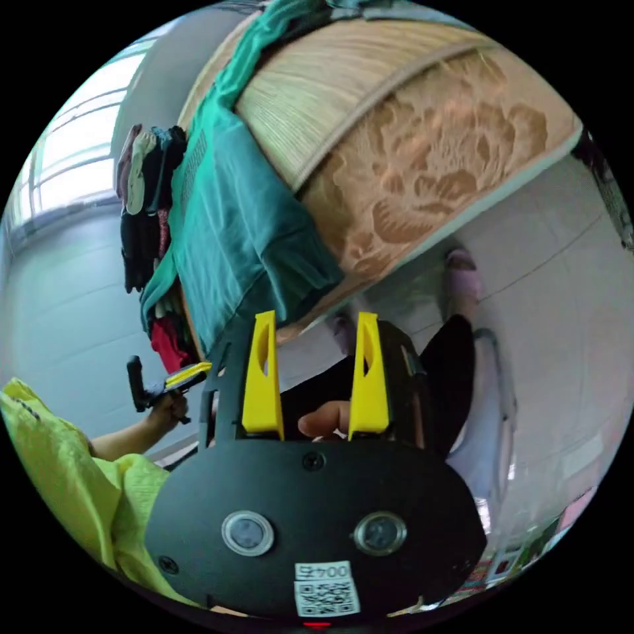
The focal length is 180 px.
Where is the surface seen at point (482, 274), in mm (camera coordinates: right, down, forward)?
(504, -146, 430)

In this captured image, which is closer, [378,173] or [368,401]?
[368,401]

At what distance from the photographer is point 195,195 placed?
30.7 cm

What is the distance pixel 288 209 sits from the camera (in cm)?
14.1

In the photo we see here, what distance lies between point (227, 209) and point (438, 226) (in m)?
0.266

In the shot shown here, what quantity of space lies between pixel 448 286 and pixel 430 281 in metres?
0.075

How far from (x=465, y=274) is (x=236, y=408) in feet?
2.041

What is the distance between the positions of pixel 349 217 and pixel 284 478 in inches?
6.99

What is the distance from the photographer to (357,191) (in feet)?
0.414

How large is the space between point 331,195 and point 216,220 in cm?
20.1

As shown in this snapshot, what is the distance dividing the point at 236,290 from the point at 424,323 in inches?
24.39

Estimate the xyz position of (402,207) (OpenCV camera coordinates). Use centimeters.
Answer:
(7.3, -10.1, 13.6)

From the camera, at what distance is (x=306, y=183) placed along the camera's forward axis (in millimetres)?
129

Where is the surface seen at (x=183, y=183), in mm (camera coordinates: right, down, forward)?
(-416, -417, 371)

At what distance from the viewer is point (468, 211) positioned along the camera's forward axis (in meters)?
0.144

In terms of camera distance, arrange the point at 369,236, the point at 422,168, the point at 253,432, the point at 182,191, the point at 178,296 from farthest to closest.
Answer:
the point at 178,296 > the point at 182,191 > the point at 369,236 > the point at 422,168 > the point at 253,432

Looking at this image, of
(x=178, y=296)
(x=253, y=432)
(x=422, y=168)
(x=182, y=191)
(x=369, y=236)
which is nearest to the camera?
(x=253, y=432)

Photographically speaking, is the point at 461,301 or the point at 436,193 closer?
the point at 436,193

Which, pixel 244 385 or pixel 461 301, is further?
pixel 461 301

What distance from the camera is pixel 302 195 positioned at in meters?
0.139

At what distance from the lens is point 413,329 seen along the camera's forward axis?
64.1 cm

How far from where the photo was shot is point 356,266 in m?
0.202

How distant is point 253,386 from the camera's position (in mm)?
71
